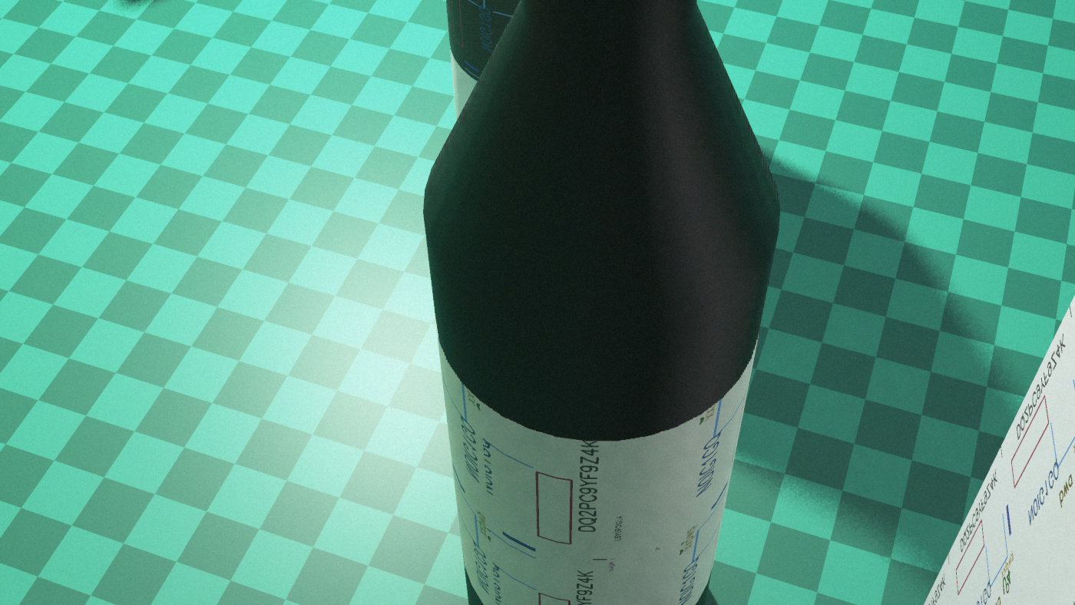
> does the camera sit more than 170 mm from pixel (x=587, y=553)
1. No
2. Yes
2. Yes
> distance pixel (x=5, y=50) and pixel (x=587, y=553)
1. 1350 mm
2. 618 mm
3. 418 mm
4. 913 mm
3. 418 mm
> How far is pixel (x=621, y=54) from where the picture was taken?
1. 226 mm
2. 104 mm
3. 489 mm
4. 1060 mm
1. 226 mm
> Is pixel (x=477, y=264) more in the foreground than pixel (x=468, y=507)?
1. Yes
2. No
1. Yes
